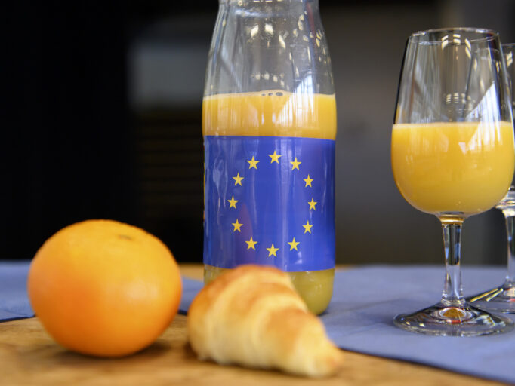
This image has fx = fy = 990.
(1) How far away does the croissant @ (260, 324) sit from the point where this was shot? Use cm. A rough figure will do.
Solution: Approx. 43 centimeters.
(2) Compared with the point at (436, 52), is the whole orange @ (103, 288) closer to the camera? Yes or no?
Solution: Yes.
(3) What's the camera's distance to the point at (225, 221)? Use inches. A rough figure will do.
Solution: Approx. 22 inches.
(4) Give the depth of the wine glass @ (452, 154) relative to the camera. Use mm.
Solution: Approx. 524 millimeters.
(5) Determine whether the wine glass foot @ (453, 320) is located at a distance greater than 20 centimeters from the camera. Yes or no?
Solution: Yes.
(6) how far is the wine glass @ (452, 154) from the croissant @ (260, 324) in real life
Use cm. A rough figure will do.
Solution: Approx. 15 centimeters.
